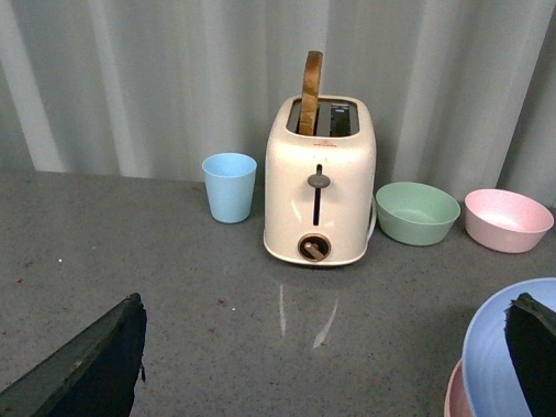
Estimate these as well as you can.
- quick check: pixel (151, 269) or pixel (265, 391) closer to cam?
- Pixel (265, 391).
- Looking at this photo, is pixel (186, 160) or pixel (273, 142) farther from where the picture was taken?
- Pixel (186, 160).
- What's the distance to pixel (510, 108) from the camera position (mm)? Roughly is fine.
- 617 millimetres.
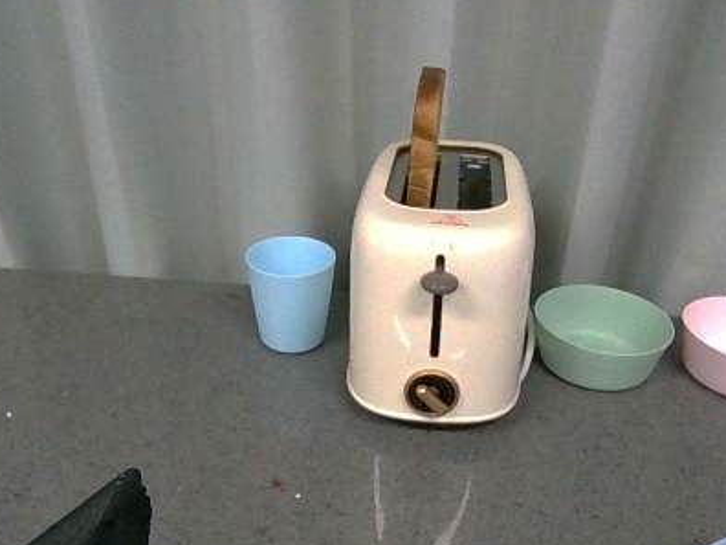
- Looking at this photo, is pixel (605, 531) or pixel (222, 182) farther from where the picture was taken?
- Pixel (222, 182).
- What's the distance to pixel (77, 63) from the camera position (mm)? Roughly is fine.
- 669 millimetres.
